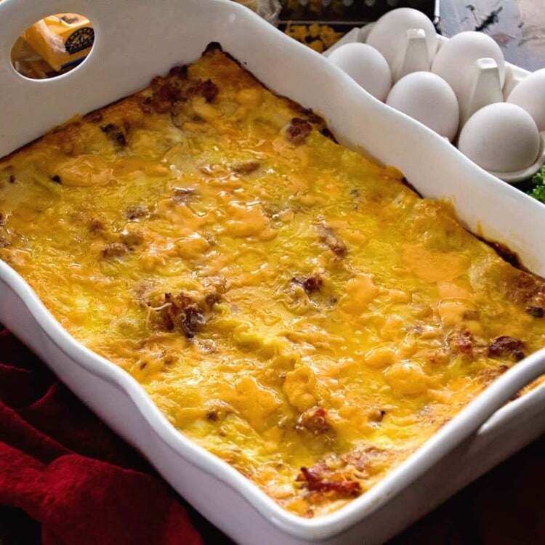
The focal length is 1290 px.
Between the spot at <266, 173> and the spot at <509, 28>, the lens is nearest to the spot at <266, 173>.
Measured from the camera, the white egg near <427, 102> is 83.6 cm away.
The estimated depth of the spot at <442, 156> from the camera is 74.4 cm.
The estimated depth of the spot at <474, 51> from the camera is 86.3 cm.
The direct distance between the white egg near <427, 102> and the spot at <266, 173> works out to 12.7 cm.
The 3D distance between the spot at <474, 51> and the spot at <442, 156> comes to 14.9 cm.
